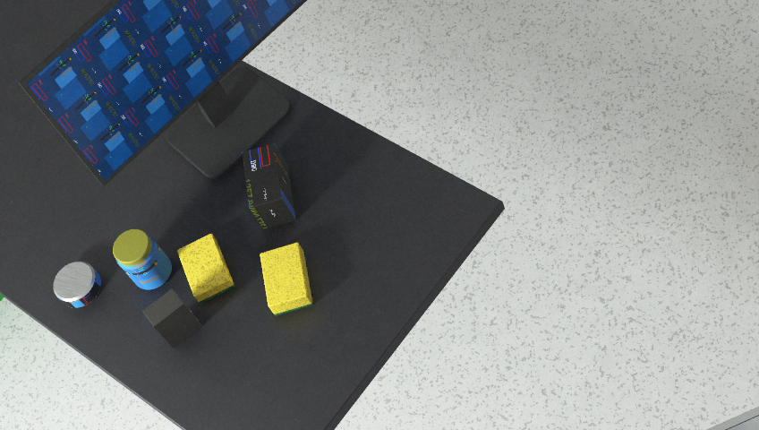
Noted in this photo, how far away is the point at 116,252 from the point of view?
2.534 metres

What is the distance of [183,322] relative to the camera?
2.496 metres

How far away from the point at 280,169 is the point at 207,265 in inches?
8.72

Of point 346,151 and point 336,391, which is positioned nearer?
point 336,391

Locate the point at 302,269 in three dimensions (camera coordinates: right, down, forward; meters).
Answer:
(-0.136, 0.096, 2.498)

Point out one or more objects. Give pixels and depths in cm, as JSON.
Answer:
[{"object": "monitor", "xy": [159, 80], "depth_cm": 254.8}, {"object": "can", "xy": [77, 284], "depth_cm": 261.1}]

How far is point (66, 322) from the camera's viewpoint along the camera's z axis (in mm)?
2617

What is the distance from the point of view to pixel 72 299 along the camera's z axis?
2599 mm

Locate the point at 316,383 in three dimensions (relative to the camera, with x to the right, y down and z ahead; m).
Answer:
(-0.109, 0.291, 2.420)

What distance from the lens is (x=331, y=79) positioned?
389.5 centimetres

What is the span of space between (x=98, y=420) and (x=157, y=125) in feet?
3.910

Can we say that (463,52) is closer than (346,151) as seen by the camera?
No

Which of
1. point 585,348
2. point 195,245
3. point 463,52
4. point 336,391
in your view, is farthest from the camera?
point 463,52

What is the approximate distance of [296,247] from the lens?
2.522 meters

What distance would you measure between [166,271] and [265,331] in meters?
0.234

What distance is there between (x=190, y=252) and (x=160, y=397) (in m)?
0.277

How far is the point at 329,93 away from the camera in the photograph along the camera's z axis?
387.1 centimetres

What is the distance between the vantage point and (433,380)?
132.21 inches
